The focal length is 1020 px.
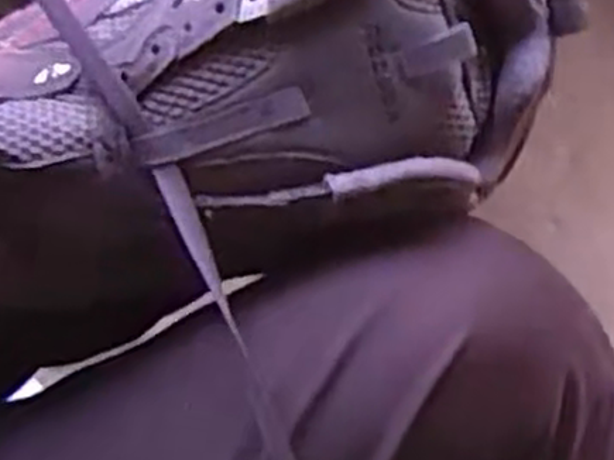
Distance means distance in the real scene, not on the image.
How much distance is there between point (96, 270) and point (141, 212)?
34 millimetres

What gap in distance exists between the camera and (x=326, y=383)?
336mm

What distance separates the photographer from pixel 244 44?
335 millimetres

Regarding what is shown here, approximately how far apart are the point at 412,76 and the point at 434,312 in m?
0.08

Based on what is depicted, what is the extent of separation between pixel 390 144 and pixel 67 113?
11.0cm

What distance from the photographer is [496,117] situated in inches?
14.89

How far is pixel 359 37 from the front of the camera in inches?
13.26

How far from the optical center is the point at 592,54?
79.4 cm

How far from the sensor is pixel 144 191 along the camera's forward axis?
348 mm

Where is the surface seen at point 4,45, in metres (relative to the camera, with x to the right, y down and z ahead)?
(-0.110, -0.067, 0.370)

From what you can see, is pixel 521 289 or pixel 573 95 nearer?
pixel 521 289

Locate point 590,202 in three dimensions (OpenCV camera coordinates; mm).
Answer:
(221, -22, 790)

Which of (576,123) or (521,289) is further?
(576,123)

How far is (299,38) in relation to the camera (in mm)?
335

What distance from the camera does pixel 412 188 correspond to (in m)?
0.35

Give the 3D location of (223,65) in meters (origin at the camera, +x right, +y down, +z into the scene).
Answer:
(-0.028, -0.055, 0.338)

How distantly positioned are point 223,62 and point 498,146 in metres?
0.11

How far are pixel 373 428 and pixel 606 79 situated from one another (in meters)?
0.54

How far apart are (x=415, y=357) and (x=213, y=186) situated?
8.9 cm

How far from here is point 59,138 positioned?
34.3cm

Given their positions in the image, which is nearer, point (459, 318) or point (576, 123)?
point (459, 318)
